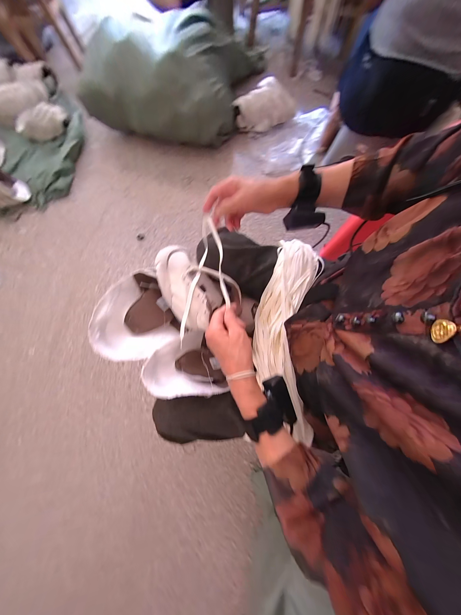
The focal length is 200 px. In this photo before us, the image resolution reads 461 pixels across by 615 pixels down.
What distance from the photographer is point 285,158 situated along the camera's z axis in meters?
1.039

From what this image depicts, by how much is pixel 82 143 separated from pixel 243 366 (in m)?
1.539

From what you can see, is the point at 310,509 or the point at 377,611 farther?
the point at 310,509

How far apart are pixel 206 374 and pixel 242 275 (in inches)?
8.81

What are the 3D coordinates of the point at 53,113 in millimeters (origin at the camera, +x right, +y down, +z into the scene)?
(-969, -1062, 1076)

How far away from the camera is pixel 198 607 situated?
611 millimetres

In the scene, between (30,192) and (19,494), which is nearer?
(19,494)

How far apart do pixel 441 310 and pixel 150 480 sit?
0.972 m

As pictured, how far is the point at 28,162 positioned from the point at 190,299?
146.7 cm

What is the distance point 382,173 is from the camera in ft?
0.994

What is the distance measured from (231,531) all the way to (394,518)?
83.3 centimetres

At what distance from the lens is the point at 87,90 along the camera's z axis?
0.944m

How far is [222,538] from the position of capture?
67.3 centimetres

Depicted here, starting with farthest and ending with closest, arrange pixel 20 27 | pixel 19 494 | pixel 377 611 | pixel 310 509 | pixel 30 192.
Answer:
pixel 20 27 > pixel 30 192 > pixel 19 494 > pixel 310 509 > pixel 377 611

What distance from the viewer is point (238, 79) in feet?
3.736

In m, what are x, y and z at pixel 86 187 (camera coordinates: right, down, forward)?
(-0.791, -0.656, 1.079)

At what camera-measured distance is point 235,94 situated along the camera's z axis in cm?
103.8

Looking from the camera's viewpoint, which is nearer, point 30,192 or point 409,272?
point 409,272

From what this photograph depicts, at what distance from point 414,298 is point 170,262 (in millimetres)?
367

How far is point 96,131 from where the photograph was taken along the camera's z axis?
1092 mm

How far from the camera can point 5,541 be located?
684 millimetres

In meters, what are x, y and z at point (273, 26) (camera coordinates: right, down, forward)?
(0.285, -1.851, 1.293)

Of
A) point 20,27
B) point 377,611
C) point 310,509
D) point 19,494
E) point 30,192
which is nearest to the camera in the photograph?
point 377,611
